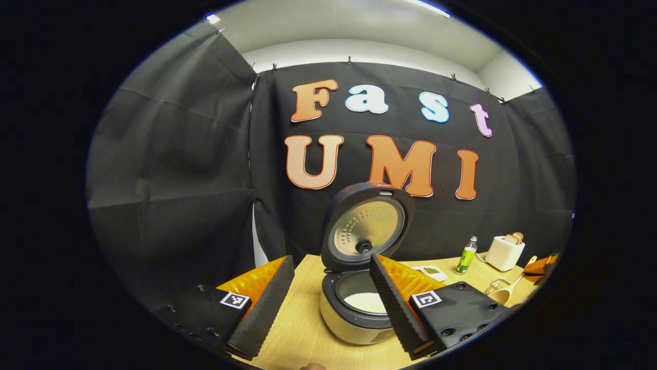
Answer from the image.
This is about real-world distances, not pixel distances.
[INFO] the spot at column 389, row 189 / the spot at column 378, row 151 distance: 48.1 centimetres.
[INFO] camera-to-spot at column 248, row 132 distance: 87.2 centimetres.
[INFO] the spot at column 389, row 189 depth: 31.5 centimetres.
[INFO] the spot at column 312, row 287 vs the spot at column 387, row 206 depth delta: 14.0 centimetres.
[INFO] the spot at column 382, row 81 z-depth: 74.0 centimetres.
[INFO] depth order the spot at column 378, row 151 vs the spot at column 272, row 77 - farther: The spot at column 272, row 77.
